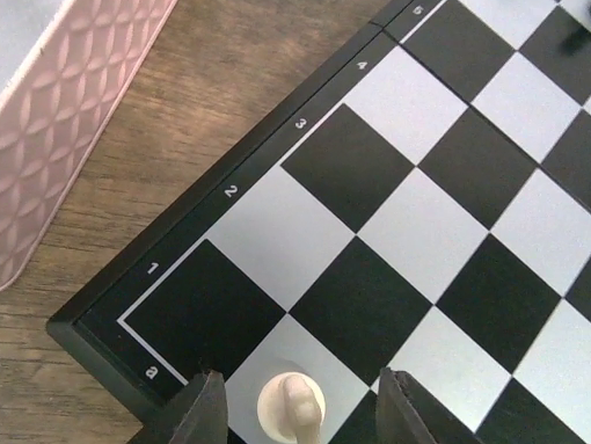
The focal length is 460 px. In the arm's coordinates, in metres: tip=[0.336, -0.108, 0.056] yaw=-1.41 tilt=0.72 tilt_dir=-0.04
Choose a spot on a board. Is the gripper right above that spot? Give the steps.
Board: at (443, 213)
Where the gripper would land: (302, 399)
Offset right in the image: about 0.051 m
Offset up in the image: about 0.053 m
Image right, in the arm's axes = (cos(yaw), sin(yaw)) = (cos(-1.41), sin(-1.41)) = (0.160, -0.987)
Image up, in the arm's axes = (-sin(yaw), cos(yaw)) = (0.987, 0.160)
Move = offset right * image right + offset up * image up = 0.051 * (0.160, -0.987) + 0.053 * (0.987, 0.160) = (0.060, -0.042) m
Target = tip + move = (0.336, -0.108) + (0.060, -0.042) = (0.396, -0.150) m
Length of the move = sqrt(0.060^2 + (-0.042)^2) = 0.073 m
Lined up (within 0.02 m)? 0.073 >= 0.02, so no
